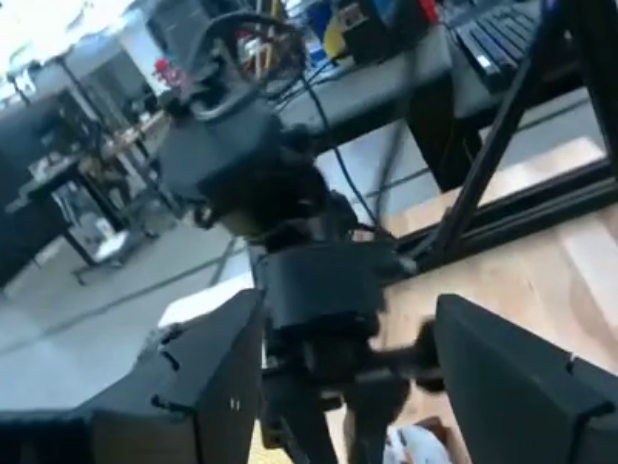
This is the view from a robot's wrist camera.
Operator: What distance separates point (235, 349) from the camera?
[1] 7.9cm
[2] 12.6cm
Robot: [1]
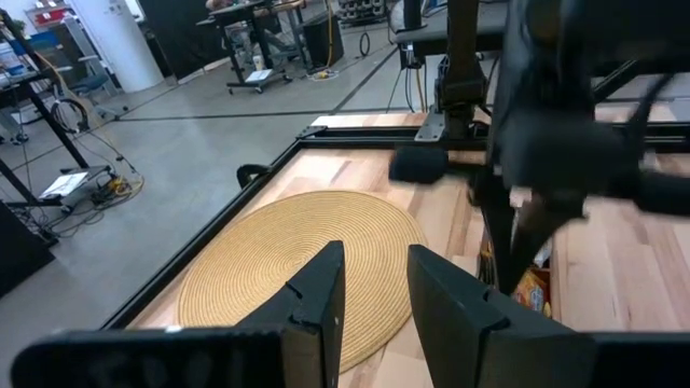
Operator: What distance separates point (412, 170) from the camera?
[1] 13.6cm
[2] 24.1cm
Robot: [2]
